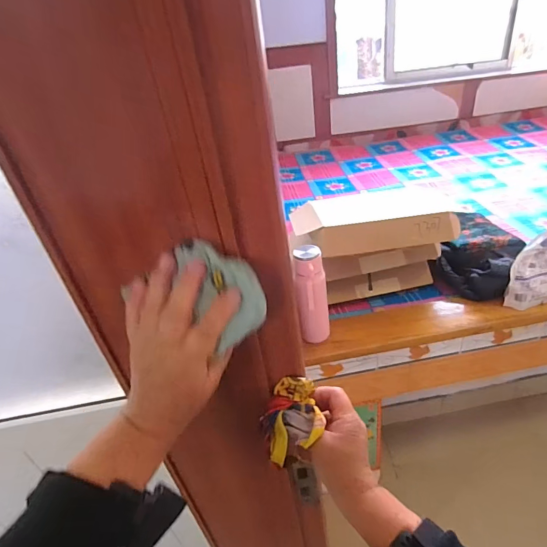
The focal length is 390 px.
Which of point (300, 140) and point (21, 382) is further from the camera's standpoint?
point (300, 140)

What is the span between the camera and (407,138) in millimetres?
2577

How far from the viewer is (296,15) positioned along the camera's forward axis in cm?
242.4

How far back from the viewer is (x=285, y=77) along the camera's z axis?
224.6cm

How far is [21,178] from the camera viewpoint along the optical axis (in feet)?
0.985

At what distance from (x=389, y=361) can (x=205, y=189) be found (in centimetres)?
89.2

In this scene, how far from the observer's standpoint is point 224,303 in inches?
12.83

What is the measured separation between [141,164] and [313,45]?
2.308 m

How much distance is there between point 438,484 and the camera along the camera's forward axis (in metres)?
1.696

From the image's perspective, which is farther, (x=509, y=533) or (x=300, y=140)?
(x=300, y=140)

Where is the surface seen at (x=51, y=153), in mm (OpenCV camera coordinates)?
(-151, -81, 293)

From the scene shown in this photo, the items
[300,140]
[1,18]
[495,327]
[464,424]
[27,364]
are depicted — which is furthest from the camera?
[300,140]

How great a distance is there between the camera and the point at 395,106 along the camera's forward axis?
2.556 m

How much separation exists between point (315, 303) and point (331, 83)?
1880mm

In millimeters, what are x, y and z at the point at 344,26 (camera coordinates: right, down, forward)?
(416, -1362, 2208)

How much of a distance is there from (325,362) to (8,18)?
0.929 meters

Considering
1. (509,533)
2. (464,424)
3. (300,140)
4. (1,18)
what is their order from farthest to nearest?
(300,140)
(464,424)
(509,533)
(1,18)

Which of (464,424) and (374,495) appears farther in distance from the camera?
(464,424)

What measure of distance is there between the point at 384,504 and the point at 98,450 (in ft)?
0.854

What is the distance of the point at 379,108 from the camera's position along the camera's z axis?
2551mm

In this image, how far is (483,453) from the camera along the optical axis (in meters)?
1.622

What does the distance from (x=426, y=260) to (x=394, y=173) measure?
1.011 m

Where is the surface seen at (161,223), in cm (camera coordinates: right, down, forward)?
(-8.6, -3.8, 32.3)
